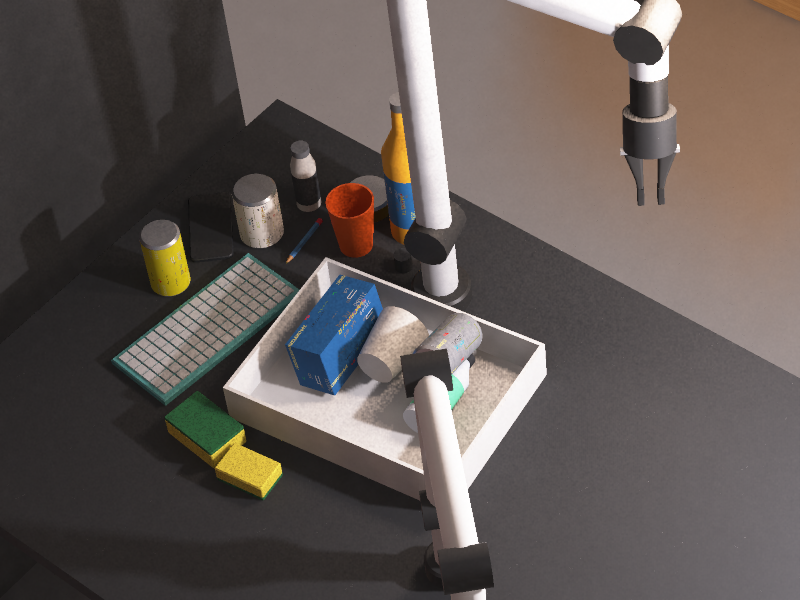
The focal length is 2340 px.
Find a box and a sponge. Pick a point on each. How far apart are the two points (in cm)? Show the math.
Box: pixel (334, 334), depth ≈ 360.4 cm
Sponge: pixel (248, 471), depth ≈ 353.9 cm
Difference in the image plane ≈ 24.3 cm
Depth difference = 360.4 - 353.9 = 6.5 cm
Straight-line distance = √(difference in the image plane² + depth difference²) = √(24.3² + 6.5²) = 25.2 cm
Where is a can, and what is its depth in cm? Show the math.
Location: (257, 210)
Edges: (250, 174), (265, 247)
Size in the image = √((265 - 250)² + (247 - 174)²) = 75 px
Physical size ≈ 12.6 cm
Depth = focal length · physical size / size in the image = 2340 · 12.6 / 75 = 393.1 cm
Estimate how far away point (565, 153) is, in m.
4.952
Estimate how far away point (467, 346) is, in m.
3.565
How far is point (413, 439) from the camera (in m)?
3.587
